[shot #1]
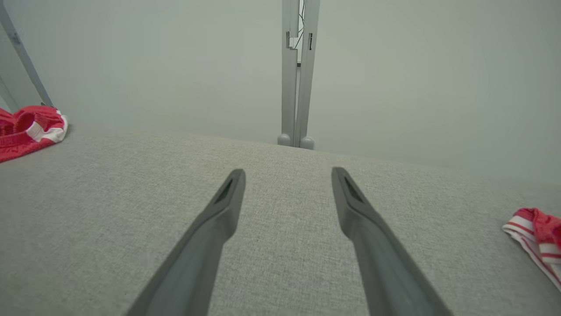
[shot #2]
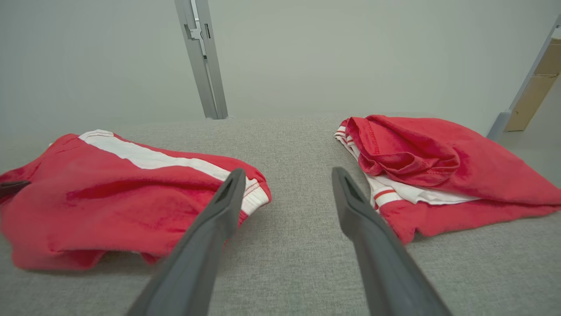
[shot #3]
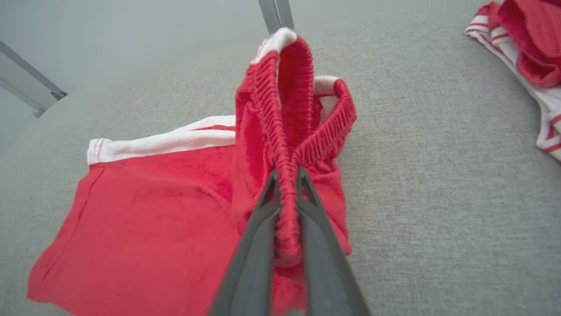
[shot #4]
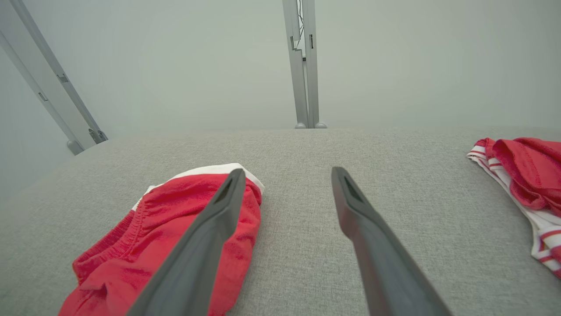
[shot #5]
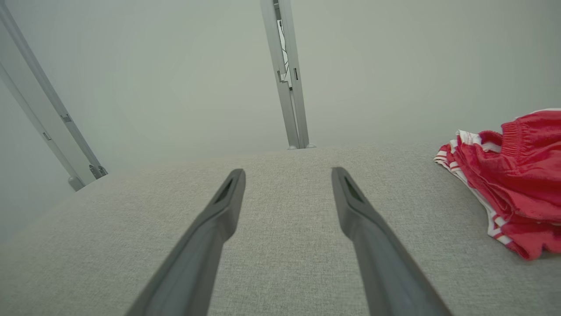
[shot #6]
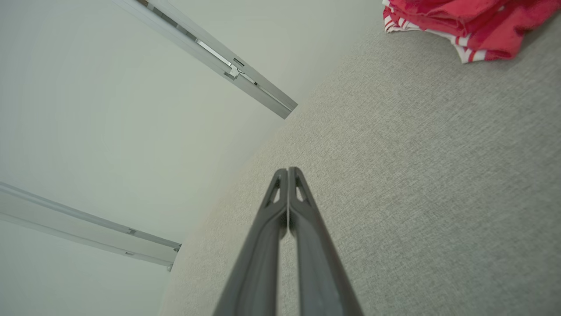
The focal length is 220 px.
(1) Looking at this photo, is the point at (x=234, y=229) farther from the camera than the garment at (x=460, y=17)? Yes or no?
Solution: Yes.
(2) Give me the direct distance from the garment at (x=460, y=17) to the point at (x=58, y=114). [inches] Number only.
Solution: 41.9
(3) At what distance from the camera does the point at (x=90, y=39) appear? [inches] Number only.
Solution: 23.4
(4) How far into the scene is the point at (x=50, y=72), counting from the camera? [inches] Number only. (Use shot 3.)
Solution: 32.4
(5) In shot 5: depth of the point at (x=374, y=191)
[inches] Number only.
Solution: 11.7
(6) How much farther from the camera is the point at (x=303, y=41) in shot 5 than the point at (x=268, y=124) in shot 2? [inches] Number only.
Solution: 9.8
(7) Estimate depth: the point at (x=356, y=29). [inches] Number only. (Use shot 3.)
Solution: 10.9
